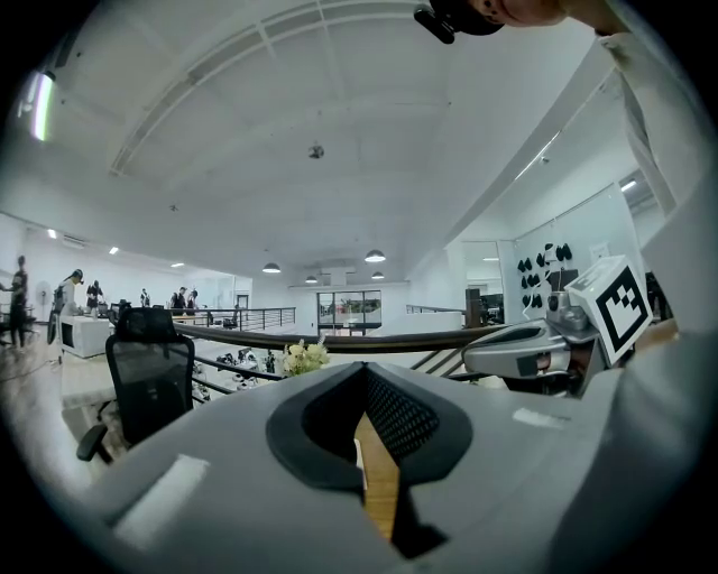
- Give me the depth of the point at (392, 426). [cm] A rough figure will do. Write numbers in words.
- Seven centimetres
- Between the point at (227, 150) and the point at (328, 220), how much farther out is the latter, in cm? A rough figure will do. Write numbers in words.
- Two hundred thirty-one centimetres
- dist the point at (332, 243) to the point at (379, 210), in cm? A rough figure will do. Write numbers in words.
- Two hundred thirteen centimetres
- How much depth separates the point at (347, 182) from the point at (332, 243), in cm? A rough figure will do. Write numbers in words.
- Two hundred forty-two centimetres
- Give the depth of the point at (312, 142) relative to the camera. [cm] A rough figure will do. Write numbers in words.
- Two hundred four centimetres
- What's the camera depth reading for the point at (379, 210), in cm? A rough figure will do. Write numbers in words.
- Three hundred eighty centimetres
